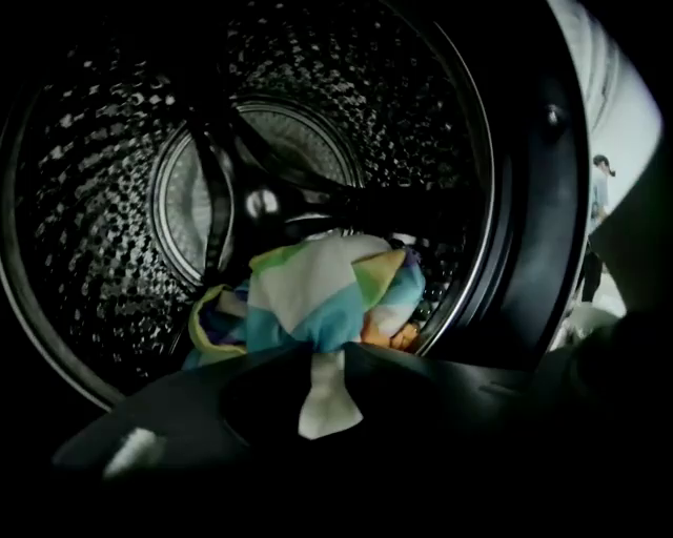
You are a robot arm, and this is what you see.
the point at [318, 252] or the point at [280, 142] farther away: The point at [280, 142].
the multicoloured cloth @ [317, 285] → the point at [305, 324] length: 29mm.
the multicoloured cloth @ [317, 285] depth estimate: 116mm.
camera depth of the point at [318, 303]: 110mm.
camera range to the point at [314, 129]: 315mm.
